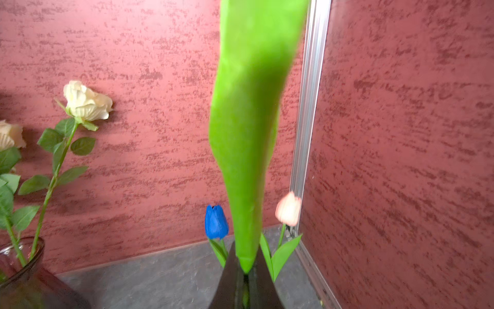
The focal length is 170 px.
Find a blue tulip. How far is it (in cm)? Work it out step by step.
Pixel: (215, 222)
Opposite edges: (204, 222), (227, 222)
Span in the image = 227 - 204 = 23 px
Real span ≈ 3.0 cm
Depth = focal length * real span / span in the image = 170 * 3.0 / 23 = 22.2 cm
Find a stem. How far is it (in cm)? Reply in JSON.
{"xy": [69, 140], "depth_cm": 30.9}
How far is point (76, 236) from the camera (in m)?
0.460
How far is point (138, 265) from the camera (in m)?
0.485
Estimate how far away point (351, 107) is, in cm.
34.3
